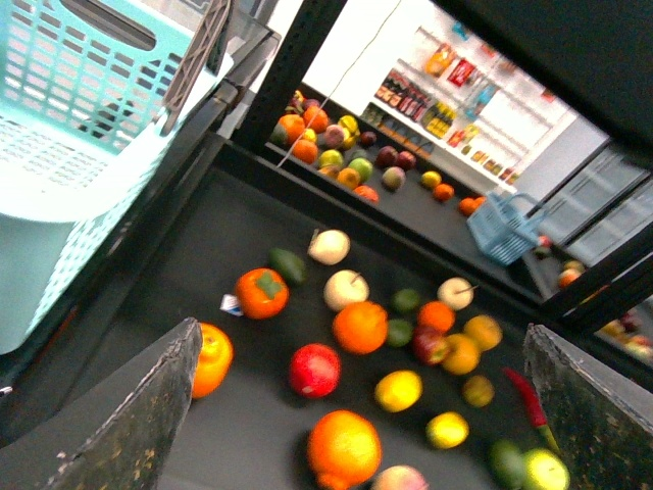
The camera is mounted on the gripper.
Prompt: How far away from the viewer does the red apple located at (430, 344) sit?
(a) 1268 millimeters
(b) 835 millimeters
Response: b

Prompt: How wide is the red apple located at (430, 344) from the gripper's point of view?
(a) 43 millimeters
(b) 76 millimeters
(c) 136 millimeters
Response: b

Prompt: Check whether the width of the lemon located at (398, 390) is under 40 millimeters.
(a) No
(b) Yes
Response: a

